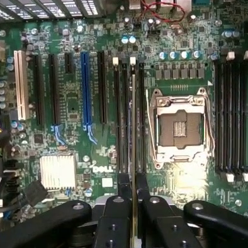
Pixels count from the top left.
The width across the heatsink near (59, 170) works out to 45 mm.
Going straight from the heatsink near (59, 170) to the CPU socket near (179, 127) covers 162 mm.
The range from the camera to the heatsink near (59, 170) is 318 mm.
